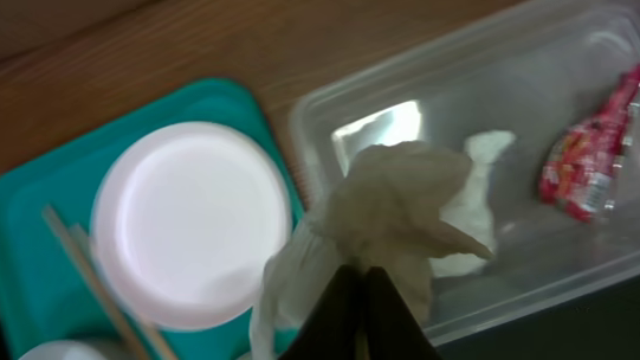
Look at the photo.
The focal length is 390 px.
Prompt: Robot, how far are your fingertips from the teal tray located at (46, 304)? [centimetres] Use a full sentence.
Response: The teal tray located at (46, 304) is located 43.8 cm from the end effector's fingertips.

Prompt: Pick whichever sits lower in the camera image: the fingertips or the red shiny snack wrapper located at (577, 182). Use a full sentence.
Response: The fingertips are lower in the camera image.

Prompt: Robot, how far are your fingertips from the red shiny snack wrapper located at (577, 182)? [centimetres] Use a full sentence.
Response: The red shiny snack wrapper located at (577, 182) is located 28.9 cm from the end effector's fingertips.

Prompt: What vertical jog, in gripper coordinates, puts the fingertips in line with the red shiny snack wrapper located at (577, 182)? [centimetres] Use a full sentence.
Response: The up/down offset of the red shiny snack wrapper located at (577, 182) from the tool axis, in the gripper's frame, is 9.0 cm down.

